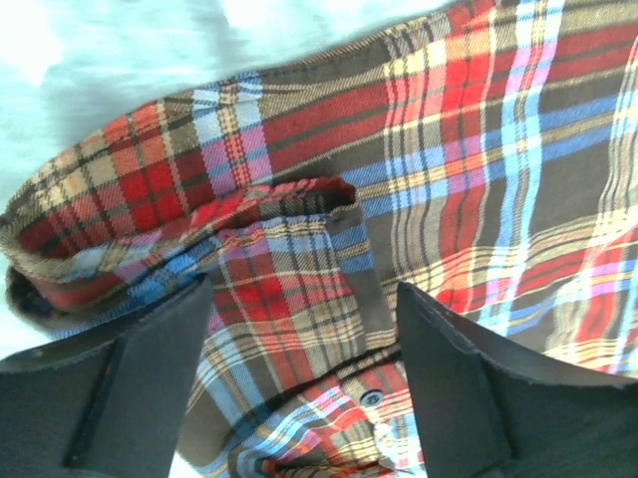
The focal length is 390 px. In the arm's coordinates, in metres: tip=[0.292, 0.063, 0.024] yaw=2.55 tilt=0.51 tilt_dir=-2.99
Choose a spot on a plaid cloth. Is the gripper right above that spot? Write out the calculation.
Plaid cloth: pixel (449, 153)
Going straight down, the gripper lands at: (298, 281)
Offset right in the picture ≈ 0.063 m
Offset up in the picture ≈ 0.045 m
Picture right, in the arm's axes = (cos(yaw), sin(yaw)) = (cos(2.55), sin(2.55)) = (-0.830, 0.558)
Picture up, in the arm's axes = (-sin(yaw), cos(yaw)) = (-0.558, -0.830)
Move = offset right × picture right + offset up × picture up = 0.063 × (-0.830, 0.558) + 0.045 × (-0.558, -0.830) = (-0.077, -0.002) m
Target = tip + move = (0.292, 0.063) + (-0.077, -0.002) = (0.215, 0.061) m
Distance to move = √((-0.077)² + (-0.002)²) = 0.077 m
Lined up (within 0.02 m)? 0.077 ≥ 0.02, so no
